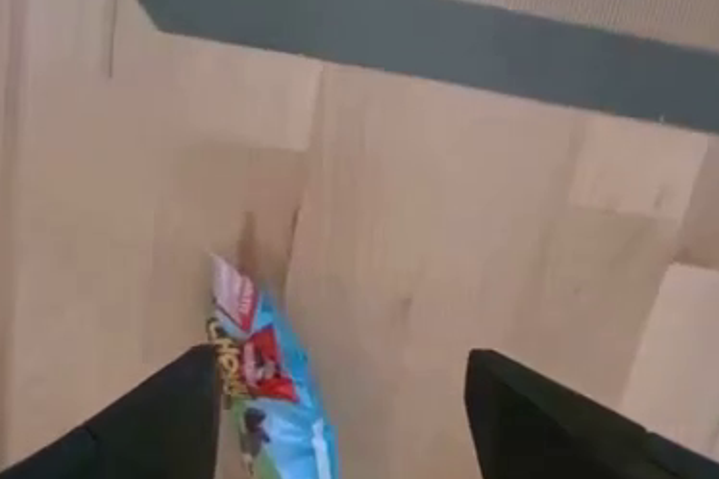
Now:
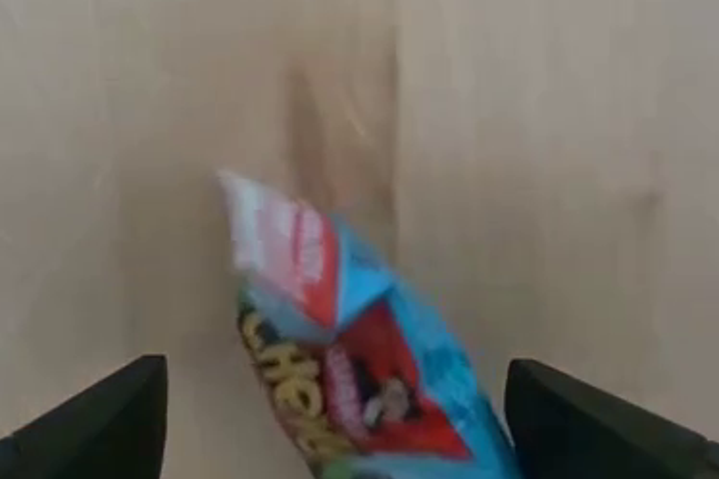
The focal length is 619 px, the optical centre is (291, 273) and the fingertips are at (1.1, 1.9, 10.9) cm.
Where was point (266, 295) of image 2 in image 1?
[222, 314]
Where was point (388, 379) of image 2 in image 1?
[268, 360]
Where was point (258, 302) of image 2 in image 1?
[218, 317]
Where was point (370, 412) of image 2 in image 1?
[258, 373]
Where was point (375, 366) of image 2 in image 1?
[263, 354]
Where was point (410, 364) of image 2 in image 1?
[278, 355]
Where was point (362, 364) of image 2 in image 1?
[258, 352]
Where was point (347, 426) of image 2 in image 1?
[247, 379]
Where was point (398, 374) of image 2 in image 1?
[273, 358]
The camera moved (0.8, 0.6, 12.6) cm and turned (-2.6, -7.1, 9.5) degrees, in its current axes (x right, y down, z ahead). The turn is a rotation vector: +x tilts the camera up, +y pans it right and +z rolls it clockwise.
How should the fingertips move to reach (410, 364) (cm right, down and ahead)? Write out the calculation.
Match in image 1: (278, 355)
Lens distortion: small
With the camera's turn undone = (278, 355) rotated by (2.6, 7.1, -9.5) degrees = (366, 322)
Parallax in x = 366 - 410 = -44 px
Pixels from centre = 366 - 291 = 75 px
Depth = (focal length × move right - pixels from centre × move ahead) / parallax = (619 × 0.8 - 75 × 12.6) / (-44) = (495.2 - 945) / (-44) = -449.8 / (-44) = 10.2 cm
Right of the camera = (x - centre x) × depth / focal length = (410 - 291) × 10.2 / 619 = 2.0 cm
Down from the camera = (y - centre y) × depth / focal length = (364 - 273) × 10.2 / 619 = 1.5 cm
Offset = (right, down, depth) - fingertips = (2.0, 1.5, 10.2) - (1.1, 1.9, 10.9) = (0.9, -0.4, -0.7) cm
If I closed now, would that point be between the fingertips? yes
